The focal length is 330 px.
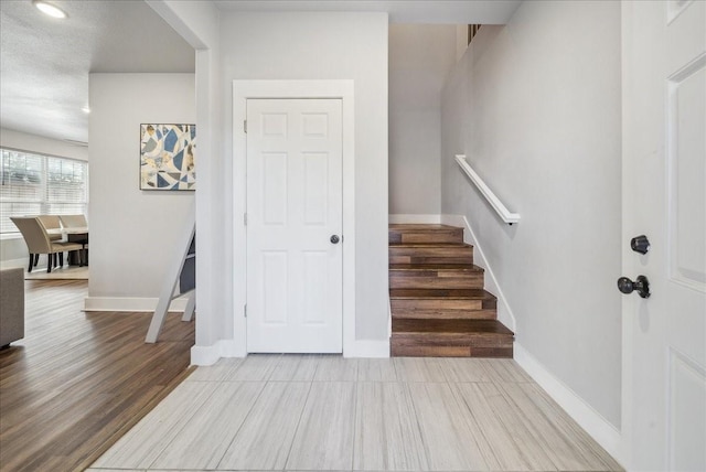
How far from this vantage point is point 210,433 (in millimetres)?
1638

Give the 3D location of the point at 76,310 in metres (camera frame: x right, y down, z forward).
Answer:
(-3.18, 0.86, 3.79)

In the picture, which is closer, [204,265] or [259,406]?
[259,406]

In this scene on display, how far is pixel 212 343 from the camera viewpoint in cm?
243

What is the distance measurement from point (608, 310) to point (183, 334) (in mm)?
3193

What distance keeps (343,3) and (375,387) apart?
8.68 ft

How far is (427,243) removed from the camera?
3566mm

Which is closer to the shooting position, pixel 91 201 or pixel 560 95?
pixel 560 95

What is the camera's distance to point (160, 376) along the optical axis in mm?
2254

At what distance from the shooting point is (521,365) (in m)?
2.32

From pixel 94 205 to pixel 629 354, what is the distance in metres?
4.71

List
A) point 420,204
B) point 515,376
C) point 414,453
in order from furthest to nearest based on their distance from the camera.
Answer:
point 420,204, point 515,376, point 414,453

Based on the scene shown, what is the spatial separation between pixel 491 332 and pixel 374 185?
4.65 ft

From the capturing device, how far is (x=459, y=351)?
97.3 inches

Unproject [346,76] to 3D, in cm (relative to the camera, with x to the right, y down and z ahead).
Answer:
(-5, -120, 247)

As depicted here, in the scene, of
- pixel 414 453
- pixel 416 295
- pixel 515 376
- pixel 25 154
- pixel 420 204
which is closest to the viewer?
pixel 414 453

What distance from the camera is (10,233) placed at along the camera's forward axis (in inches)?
243

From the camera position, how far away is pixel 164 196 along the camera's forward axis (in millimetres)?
3750

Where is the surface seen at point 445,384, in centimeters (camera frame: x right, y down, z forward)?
(58, 94, 209)

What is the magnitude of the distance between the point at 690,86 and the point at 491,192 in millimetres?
1815

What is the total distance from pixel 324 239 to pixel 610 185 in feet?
5.72

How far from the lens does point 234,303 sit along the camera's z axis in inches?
99.9

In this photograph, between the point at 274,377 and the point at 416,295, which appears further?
the point at 416,295
